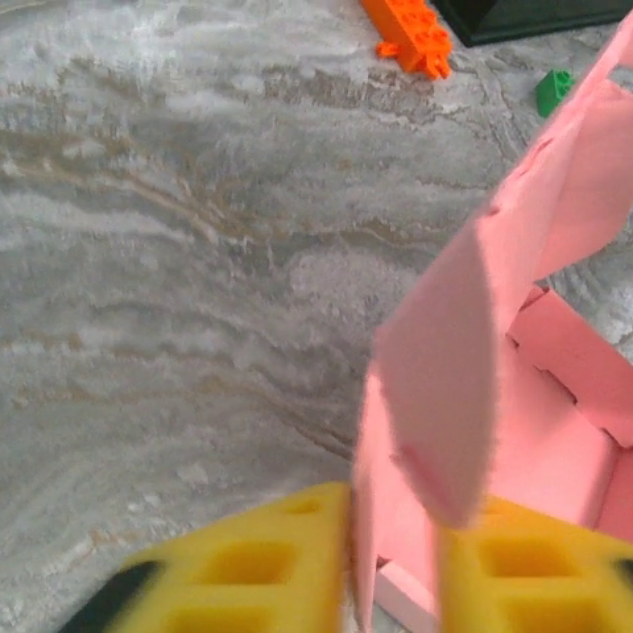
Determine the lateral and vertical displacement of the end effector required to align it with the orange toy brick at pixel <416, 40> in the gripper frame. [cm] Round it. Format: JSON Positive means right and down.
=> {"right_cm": 2, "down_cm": -9}
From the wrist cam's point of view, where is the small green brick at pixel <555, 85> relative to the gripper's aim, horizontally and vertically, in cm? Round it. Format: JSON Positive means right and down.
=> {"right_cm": 12, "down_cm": -6}
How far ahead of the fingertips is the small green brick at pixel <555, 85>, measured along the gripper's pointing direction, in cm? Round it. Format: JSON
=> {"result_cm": 35}
